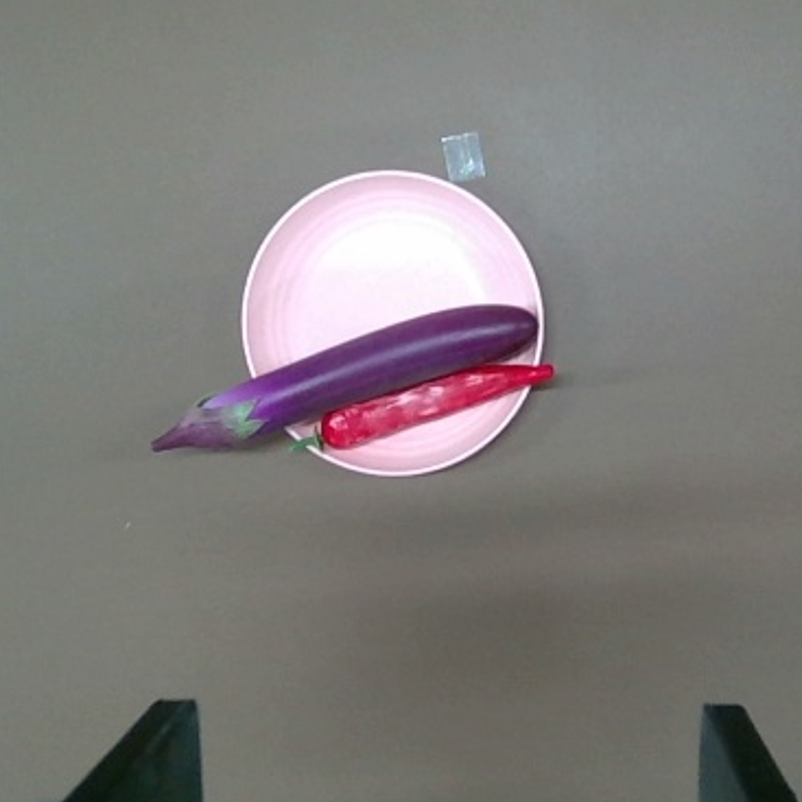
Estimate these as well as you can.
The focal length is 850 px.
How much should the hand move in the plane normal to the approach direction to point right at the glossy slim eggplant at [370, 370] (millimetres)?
77 mm left; 49 mm up
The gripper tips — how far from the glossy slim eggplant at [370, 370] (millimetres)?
388 mm
